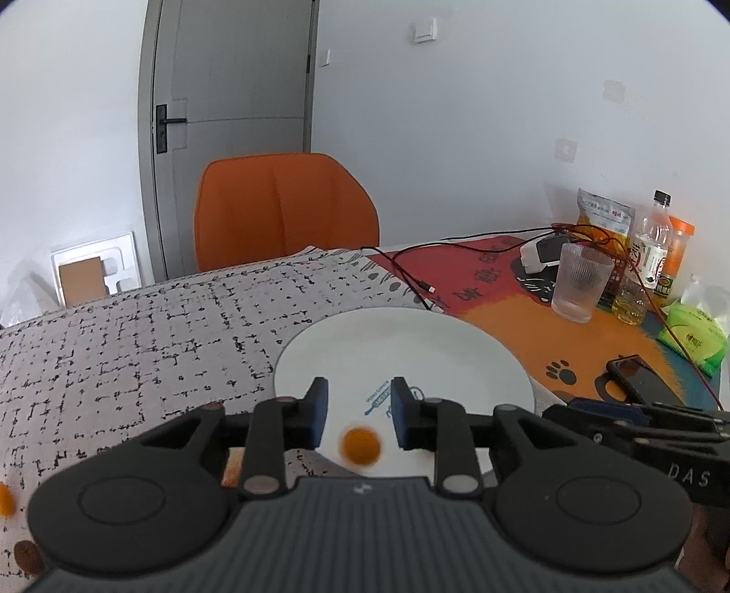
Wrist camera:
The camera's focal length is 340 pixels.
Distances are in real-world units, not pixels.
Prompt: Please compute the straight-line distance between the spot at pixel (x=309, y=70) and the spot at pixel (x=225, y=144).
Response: Roughly 2.0 ft.

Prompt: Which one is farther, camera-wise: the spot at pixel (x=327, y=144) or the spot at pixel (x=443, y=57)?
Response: The spot at pixel (x=327, y=144).

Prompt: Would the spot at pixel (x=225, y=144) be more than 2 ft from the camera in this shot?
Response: Yes.

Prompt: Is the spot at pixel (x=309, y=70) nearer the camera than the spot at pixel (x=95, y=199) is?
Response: No.

